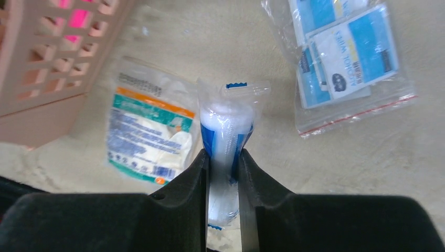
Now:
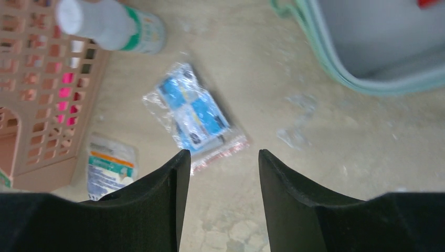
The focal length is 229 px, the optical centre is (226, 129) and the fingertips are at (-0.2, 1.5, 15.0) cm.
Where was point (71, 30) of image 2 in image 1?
out of view
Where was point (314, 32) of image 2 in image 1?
out of view
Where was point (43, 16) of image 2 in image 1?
out of view
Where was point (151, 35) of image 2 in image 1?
out of view
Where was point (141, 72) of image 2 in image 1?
out of view
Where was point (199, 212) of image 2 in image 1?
[290, 184]
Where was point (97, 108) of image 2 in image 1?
[140, 14]
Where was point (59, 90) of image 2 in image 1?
out of view
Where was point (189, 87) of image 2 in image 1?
out of view
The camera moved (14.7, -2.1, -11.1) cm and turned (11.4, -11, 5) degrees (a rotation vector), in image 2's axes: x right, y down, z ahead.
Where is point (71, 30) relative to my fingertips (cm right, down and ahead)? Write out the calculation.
Same point in image 1: out of view, so can't triangulate
Depth ≈ 18.7 cm
Right of the camera ≈ -12.9 cm
Down from the camera ≈ -8.3 cm
Offset = (right, down, depth) − fingertips = (-12.9, -8.3, 18.7) − (-0.2, 1.5, 15.0) = (-12.7, -9.8, 3.7) cm
Is that point where the fingertips would close? no
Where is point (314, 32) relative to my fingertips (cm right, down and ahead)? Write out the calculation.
Same point in image 1: out of view, so can't triangulate
Depth ≈ 14.3 cm
Right of the camera = (x − centre x) × depth / focal length = (314 − 226) × 14.3 / 229 = 5.5 cm
Down from the camera = (y − centre y) × depth / focal length = (32 − 129) × 14.3 / 229 = -6.1 cm
Offset = (right, down, depth) − fingertips = (5.5, -6.1, 14.3) − (-0.2, 1.5, 15.0) = (5.7, -7.6, -0.7) cm
Is that point where the fingertips would close? no
